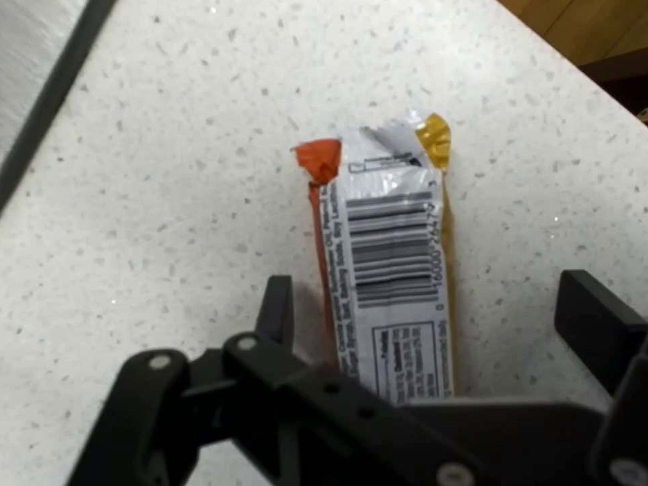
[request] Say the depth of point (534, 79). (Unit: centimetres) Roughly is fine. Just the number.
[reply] 15
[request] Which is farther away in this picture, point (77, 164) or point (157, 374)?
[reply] point (77, 164)
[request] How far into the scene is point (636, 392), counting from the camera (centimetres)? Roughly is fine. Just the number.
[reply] 9
